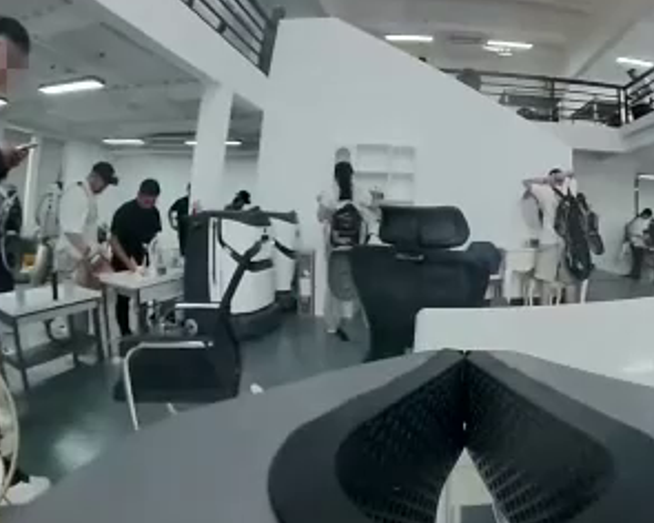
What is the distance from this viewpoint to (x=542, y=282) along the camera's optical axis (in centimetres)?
310.4

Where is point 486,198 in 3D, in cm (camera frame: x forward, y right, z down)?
(368.5, 189.6, -73.2)

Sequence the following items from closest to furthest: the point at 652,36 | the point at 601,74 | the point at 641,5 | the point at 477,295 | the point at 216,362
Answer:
the point at 477,295
the point at 216,362
the point at 641,5
the point at 652,36
the point at 601,74

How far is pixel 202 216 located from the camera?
10.051ft

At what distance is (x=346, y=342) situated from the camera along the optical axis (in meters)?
3.294

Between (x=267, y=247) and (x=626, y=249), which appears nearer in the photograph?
(x=267, y=247)

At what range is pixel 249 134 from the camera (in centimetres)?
632.1

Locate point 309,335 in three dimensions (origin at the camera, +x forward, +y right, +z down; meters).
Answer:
(3.461, -0.184, 0.720)

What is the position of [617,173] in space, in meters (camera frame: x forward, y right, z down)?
(5.172, 6.136, -1.685)

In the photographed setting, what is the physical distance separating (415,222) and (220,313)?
911mm

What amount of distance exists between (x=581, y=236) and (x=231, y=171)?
6.389 m

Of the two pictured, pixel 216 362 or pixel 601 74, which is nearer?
pixel 216 362

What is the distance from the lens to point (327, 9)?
5.539 metres

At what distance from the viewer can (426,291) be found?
114.7cm

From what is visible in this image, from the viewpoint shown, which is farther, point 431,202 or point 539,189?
point 431,202

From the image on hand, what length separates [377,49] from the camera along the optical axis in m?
3.731

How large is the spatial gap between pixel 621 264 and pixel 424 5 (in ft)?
24.919

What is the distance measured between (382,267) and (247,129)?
223.77 inches

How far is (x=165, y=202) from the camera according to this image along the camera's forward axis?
286.05 inches

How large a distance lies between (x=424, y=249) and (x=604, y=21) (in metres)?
7.437

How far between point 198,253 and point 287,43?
3019mm

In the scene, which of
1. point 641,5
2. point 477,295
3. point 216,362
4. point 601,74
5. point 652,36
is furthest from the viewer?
point 601,74

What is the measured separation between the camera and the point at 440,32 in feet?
22.426
